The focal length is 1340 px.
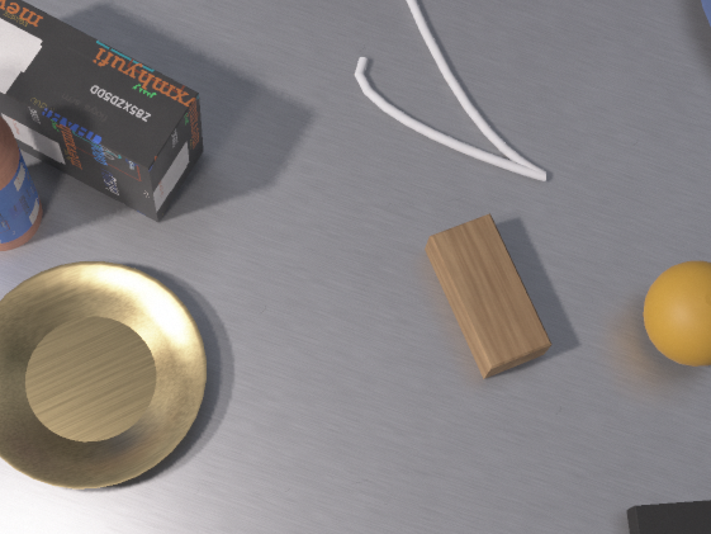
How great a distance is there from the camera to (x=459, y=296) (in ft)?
2.862

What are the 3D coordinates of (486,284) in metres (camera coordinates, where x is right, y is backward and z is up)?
(0.086, -0.876, -0.012)

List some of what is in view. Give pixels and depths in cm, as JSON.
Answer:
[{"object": "plate", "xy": [86, 374], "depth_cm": 86.3}, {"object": "box", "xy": [69, 97], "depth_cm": 82.7}]

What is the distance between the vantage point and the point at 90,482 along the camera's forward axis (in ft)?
2.707

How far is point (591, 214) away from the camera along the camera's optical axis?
3.048 feet

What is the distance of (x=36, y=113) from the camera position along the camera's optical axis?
0.828 metres

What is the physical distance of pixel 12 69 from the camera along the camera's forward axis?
83.0 cm

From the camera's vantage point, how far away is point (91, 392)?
33.84 inches

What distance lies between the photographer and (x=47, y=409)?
85.4 centimetres

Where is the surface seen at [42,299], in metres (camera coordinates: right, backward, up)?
(-0.200, -0.866, -0.021)

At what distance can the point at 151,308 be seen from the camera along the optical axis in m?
0.870
